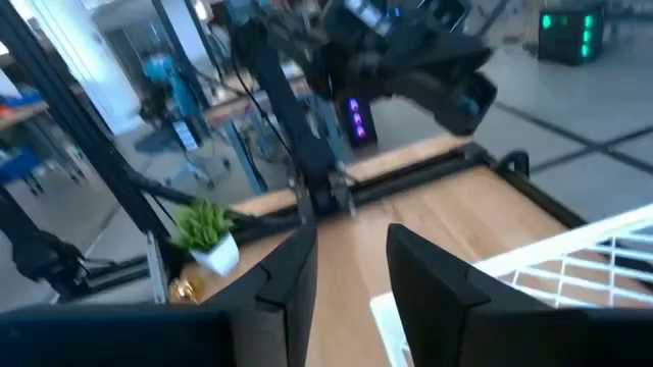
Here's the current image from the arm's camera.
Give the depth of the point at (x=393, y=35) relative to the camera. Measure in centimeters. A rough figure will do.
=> 28
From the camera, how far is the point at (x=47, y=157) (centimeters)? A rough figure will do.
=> 429
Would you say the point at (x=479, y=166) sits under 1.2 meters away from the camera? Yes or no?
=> Yes
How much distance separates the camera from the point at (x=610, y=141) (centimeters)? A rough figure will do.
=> 200
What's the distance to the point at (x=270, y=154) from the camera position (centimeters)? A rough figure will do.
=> 268
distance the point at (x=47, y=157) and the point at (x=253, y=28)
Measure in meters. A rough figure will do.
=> 5.14
